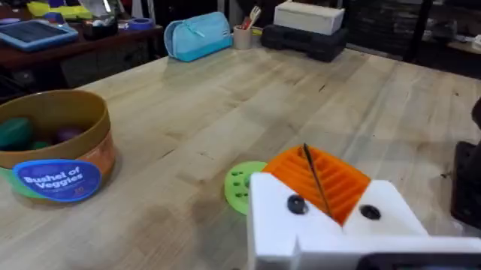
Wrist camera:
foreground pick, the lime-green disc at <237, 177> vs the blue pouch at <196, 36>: the lime-green disc
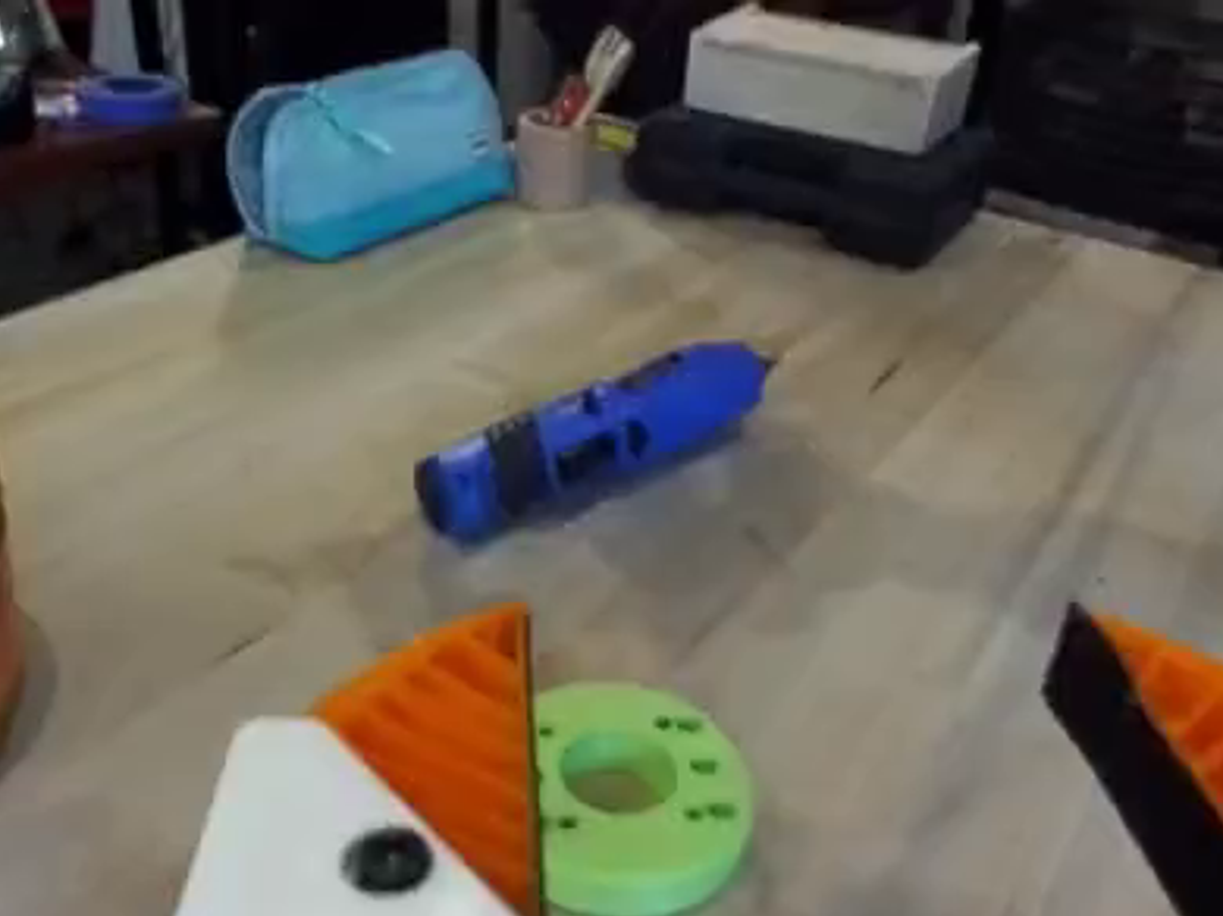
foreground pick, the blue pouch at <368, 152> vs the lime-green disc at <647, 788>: the lime-green disc
